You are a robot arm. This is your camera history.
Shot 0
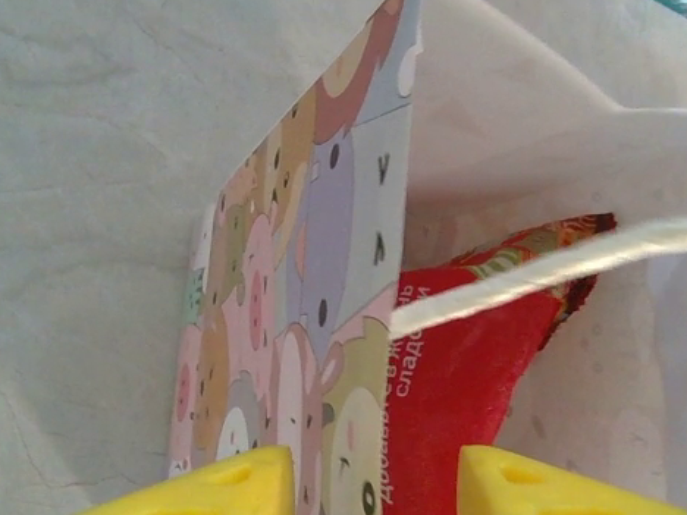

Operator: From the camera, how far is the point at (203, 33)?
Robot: Approx. 37.0 centimeters.
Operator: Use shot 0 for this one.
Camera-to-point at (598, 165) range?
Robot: Approx. 19.1 centimeters.
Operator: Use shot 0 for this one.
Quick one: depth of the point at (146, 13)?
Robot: Approx. 35.8 centimeters.
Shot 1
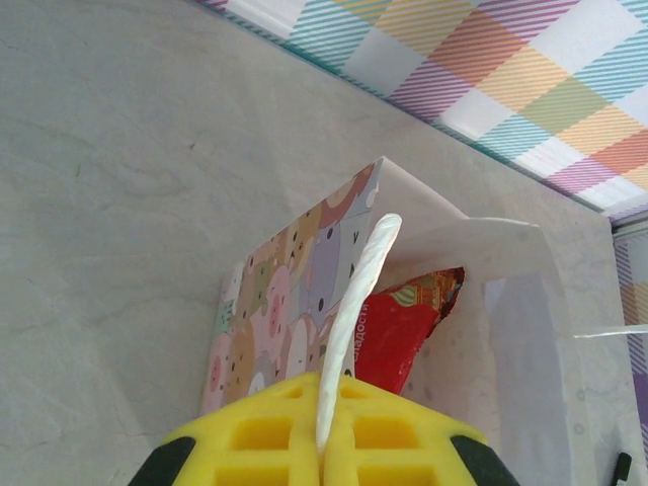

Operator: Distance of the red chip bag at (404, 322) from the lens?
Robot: Approx. 25.5 centimeters.
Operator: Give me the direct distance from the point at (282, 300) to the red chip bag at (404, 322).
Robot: Approx. 8.0 centimeters.
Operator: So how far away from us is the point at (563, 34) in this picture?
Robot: Approx. 48.5 centimeters.
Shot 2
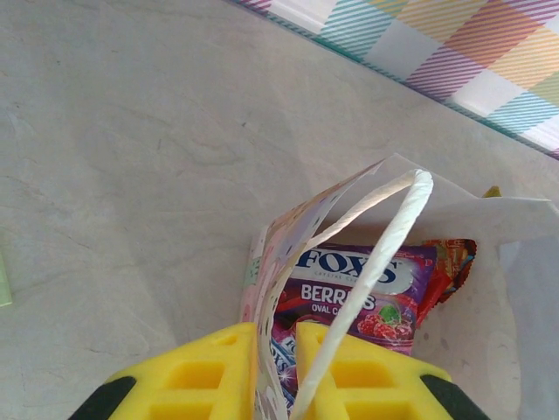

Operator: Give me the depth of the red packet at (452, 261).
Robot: Approx. 26.7 centimeters.
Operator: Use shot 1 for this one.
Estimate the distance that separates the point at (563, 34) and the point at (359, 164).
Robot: Approx. 29.3 centimeters.
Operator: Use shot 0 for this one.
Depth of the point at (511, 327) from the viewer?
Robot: Approx. 19.4 centimeters.
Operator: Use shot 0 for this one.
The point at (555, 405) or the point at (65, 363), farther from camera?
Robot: The point at (65, 363).
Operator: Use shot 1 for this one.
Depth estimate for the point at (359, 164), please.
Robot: Approx. 53.7 centimeters.
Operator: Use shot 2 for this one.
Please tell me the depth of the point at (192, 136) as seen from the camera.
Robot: Approx. 43.0 centimeters.
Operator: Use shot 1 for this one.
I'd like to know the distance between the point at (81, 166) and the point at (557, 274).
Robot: Approx. 40.3 centimeters.
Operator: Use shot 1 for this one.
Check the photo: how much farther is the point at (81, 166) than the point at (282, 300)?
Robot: Approx. 13.7 centimeters.
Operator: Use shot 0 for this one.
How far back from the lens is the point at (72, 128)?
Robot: Approx. 33.3 centimeters.
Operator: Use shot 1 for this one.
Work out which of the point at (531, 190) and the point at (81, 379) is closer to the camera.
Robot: The point at (81, 379).
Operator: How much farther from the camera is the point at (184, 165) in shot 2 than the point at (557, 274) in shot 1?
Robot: 19.0 centimeters.
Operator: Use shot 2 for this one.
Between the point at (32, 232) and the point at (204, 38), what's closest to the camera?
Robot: The point at (32, 232).
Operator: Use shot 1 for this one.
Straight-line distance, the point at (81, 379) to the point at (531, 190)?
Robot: Approx. 71.7 centimeters.
